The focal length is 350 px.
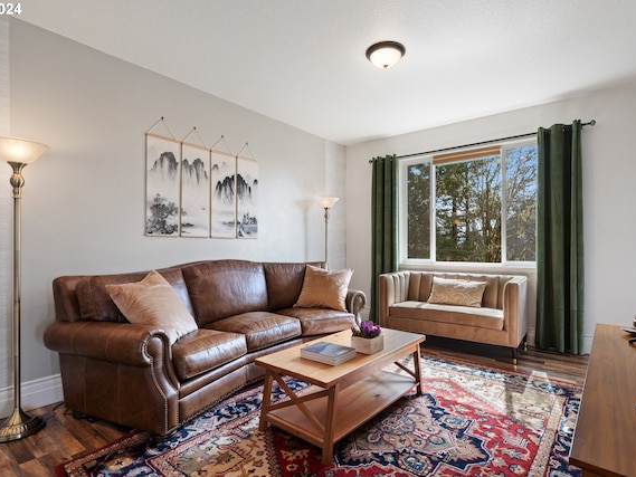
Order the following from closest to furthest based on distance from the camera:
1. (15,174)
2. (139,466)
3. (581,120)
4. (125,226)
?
(139,466), (15,174), (125,226), (581,120)

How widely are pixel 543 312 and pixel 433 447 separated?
244 centimetres

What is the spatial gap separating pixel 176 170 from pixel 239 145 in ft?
2.80

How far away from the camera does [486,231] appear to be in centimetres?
419

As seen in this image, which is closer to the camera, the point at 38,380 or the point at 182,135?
the point at 38,380

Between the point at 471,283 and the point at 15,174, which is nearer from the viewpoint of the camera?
the point at 15,174

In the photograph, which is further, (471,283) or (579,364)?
(471,283)

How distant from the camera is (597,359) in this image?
64.9 inches

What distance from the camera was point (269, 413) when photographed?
2057 mm

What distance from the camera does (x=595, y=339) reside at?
1.99m

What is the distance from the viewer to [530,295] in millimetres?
3766

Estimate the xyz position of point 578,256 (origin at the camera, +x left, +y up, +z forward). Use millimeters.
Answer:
(-2586, -177, 3377)

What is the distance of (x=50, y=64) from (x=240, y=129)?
170 centimetres

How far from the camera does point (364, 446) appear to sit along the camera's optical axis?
6.20 feet

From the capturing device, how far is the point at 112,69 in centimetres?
290

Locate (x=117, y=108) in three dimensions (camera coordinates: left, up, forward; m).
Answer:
(1.65, 1.07, 2.93)

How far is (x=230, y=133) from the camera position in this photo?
3787 millimetres

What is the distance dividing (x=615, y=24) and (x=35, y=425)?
457 cm

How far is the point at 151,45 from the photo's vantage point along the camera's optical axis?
274 cm

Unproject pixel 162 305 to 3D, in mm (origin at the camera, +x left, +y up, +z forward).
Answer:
(1056, -457, 2410)

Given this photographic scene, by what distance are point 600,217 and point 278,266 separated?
331 cm

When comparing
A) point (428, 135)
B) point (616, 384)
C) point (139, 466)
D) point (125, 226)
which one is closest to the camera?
point (616, 384)

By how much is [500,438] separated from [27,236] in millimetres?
3287
